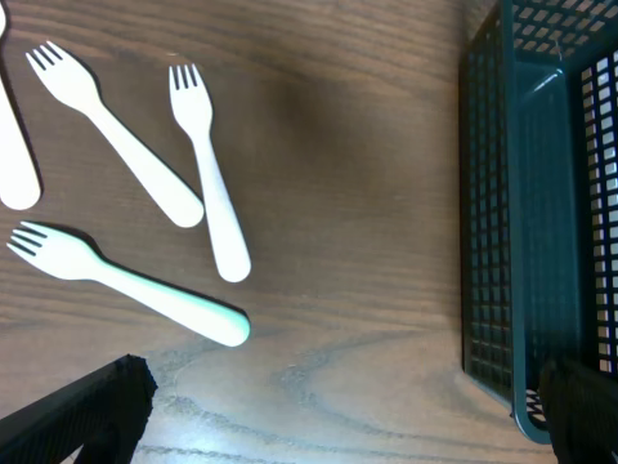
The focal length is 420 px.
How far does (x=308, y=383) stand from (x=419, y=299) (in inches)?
3.87

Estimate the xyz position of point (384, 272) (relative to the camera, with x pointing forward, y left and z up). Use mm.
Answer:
(301, -55, -29)

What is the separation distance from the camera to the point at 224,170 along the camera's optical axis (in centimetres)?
29.7

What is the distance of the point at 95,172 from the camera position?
11.25 inches

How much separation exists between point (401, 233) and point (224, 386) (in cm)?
16.1

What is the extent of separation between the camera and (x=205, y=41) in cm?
31.0

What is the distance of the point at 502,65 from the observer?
25.3cm

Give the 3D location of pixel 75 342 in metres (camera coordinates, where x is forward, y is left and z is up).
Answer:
(0.268, 0.144, -0.068)

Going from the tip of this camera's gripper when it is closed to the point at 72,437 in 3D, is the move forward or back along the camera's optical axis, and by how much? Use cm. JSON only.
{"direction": "back", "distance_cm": 2.0}

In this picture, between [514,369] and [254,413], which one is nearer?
[514,369]

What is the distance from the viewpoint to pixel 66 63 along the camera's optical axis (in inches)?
11.38

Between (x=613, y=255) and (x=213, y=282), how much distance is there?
0.29m

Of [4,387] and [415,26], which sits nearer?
[4,387]

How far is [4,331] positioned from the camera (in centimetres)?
26.5

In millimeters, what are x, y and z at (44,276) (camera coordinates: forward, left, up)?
(272, 164, -28)

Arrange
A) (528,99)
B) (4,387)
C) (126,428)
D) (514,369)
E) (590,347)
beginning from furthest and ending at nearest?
1. (528,99)
2. (590,347)
3. (4,387)
4. (514,369)
5. (126,428)

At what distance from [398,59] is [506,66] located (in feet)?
0.33

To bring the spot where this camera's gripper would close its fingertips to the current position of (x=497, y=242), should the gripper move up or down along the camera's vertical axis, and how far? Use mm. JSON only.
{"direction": "up", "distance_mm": 27}

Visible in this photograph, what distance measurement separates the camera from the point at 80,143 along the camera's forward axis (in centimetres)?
28.7

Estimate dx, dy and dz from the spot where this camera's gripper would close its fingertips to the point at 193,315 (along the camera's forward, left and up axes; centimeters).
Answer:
(18.3, 8.1, -2.0)

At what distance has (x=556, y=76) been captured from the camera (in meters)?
0.34

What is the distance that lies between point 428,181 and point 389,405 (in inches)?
6.56

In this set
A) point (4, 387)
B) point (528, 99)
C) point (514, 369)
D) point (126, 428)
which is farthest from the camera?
point (528, 99)

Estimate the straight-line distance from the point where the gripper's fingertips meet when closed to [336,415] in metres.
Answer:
0.21

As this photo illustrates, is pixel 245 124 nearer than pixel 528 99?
Yes

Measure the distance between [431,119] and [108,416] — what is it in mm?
304

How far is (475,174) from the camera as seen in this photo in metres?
0.29
